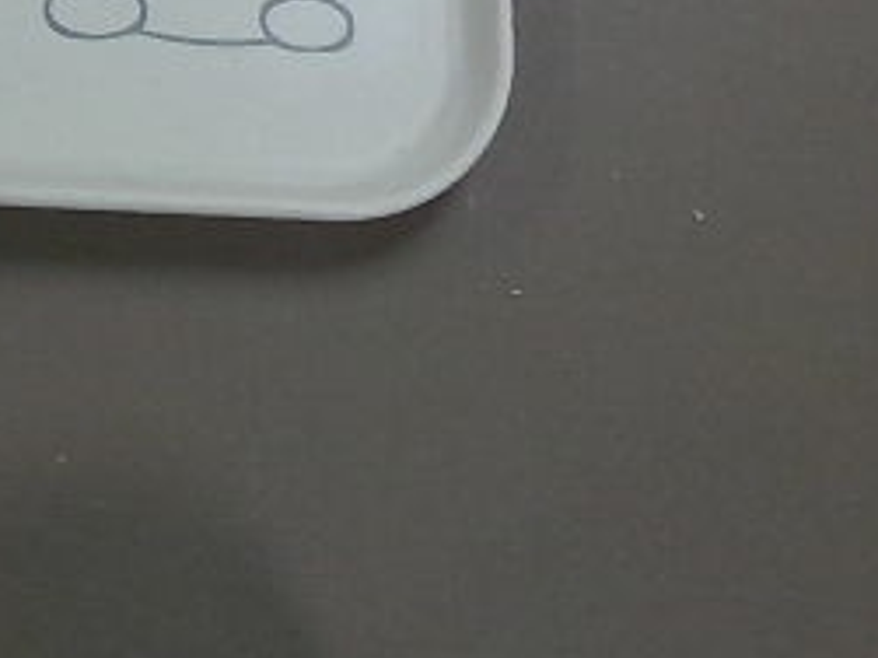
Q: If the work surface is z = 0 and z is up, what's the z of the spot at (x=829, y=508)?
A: Approximately 0.000 m.
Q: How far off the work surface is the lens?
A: Approximately 0.296 m.
